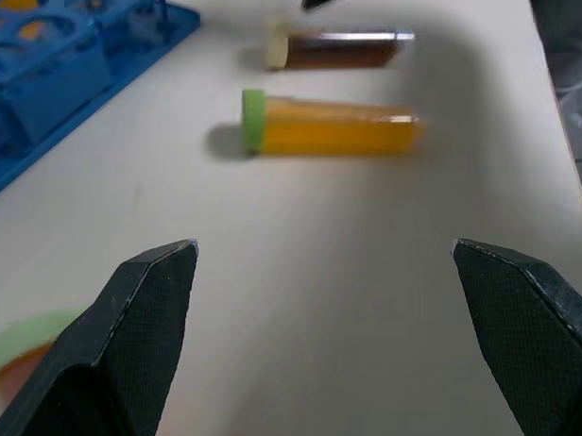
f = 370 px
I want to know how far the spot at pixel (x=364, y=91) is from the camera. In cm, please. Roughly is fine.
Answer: The depth is 28 centimetres.
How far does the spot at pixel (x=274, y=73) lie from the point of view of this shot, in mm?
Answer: Looks like 279 millimetres.
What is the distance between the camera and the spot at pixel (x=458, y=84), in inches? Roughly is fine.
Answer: Around 12 inches.
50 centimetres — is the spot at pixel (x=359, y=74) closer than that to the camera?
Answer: Yes
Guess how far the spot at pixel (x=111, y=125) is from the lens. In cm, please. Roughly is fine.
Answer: About 22 centimetres.
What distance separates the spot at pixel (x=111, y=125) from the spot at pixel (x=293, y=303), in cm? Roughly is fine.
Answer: roughly 16 centimetres
